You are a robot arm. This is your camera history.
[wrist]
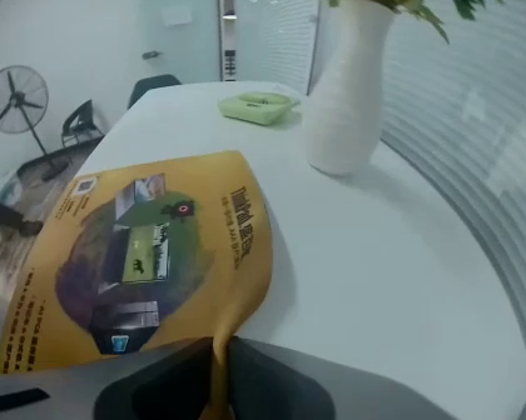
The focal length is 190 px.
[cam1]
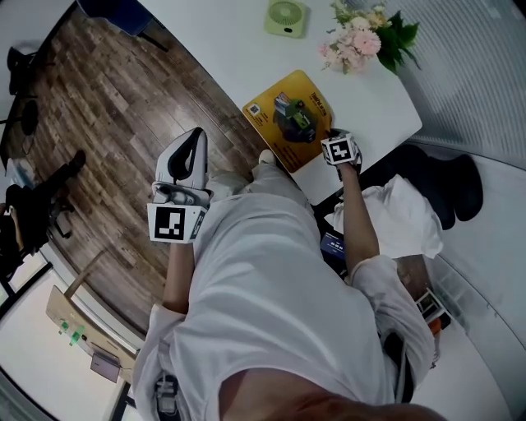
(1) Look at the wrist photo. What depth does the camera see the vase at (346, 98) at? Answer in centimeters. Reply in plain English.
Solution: The vase at (346, 98) sits 19.9 cm from the camera.
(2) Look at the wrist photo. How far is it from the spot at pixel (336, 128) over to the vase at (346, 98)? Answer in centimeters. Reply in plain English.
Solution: A straight line from the spot at pixel (336, 128) to the vase at (346, 98) would be 3.5 cm long.
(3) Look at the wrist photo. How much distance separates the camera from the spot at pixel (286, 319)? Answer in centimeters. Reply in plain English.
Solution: The spot at pixel (286, 319) lies at roughly 12.0 cm from the camera.
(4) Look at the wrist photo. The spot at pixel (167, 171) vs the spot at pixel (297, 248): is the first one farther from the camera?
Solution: Yes
